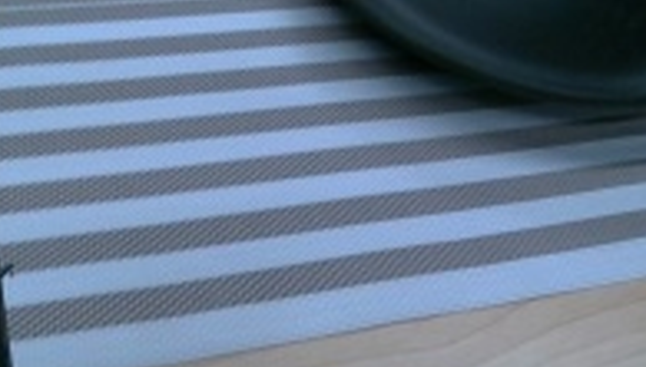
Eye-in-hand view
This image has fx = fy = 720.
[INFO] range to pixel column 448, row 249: 23.6 centimeters
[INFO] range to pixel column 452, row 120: 27.6 centimeters
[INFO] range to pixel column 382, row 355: 20.7 centimeters
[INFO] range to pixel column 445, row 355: 21.0 centimeters
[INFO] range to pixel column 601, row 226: 25.2 centimeters
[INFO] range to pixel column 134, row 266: 21.5 centimeters
